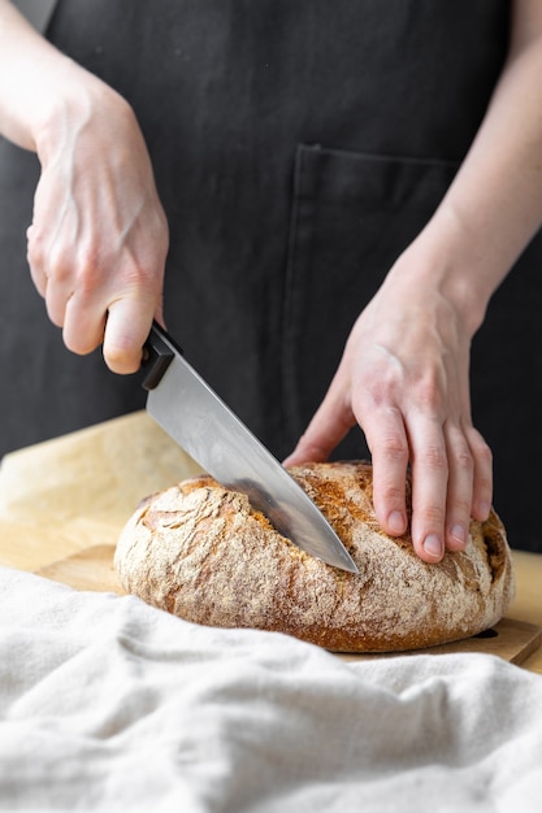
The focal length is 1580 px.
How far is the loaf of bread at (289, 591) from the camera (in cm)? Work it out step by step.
Edge pixels: (113, 556), (510, 556)
True size ≈ 20.6 cm
Apparent size = 510 - 113 = 397 px
Distance from the camera = focal length * true size / apparent size = 1580 * 20.6 / 397 = 82.0 cm
